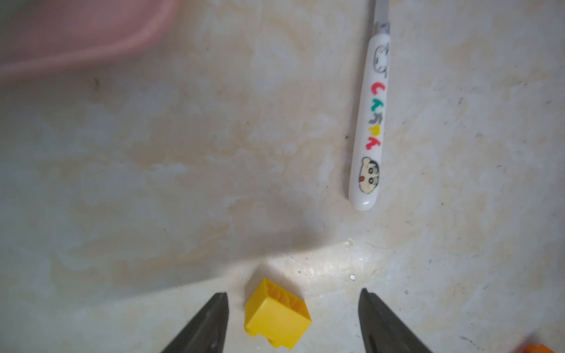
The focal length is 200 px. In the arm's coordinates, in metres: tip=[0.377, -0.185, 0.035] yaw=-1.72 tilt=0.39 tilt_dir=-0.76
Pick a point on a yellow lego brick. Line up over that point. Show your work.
Yellow lego brick: at (277, 318)
Going straight down, the gripper lands at: (281, 275)
Offset right in the picture ≈ -0.005 m
Offset up in the picture ≈ -0.014 m
Picture right, in the arm's axes = (cos(yaw), sin(yaw)) = (cos(-1.72), sin(-1.72)) = (-0.149, -0.989)
Picture up, in the arm's axes = (-sin(yaw), cos(yaw)) = (0.989, -0.149)
Move = offset right * picture right + offset up * picture up = -0.005 * (-0.149, -0.989) + (-0.014) * (0.989, -0.149) = (-0.013, 0.007) m
Goal = tip + move = (0.377, -0.185) + (-0.013, 0.007) = (0.364, -0.178) m
Length of the move = sqrt((-0.013)^2 + 0.007^2) = 0.015 m
Lined up already (within 0.02 m)? 0.015 < 0.02, so yes
